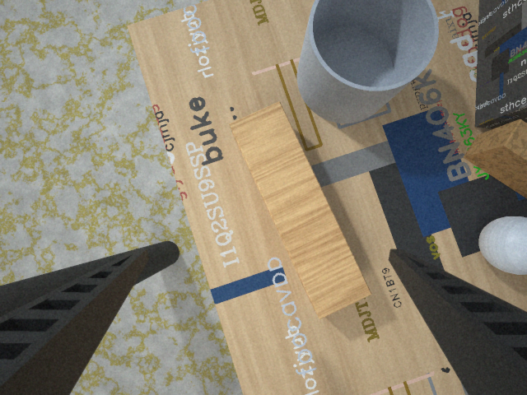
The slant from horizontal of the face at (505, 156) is 90°.
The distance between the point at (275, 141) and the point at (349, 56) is 10.3 centimetres.
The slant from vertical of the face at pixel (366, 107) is 1°.
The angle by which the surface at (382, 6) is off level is 90°.
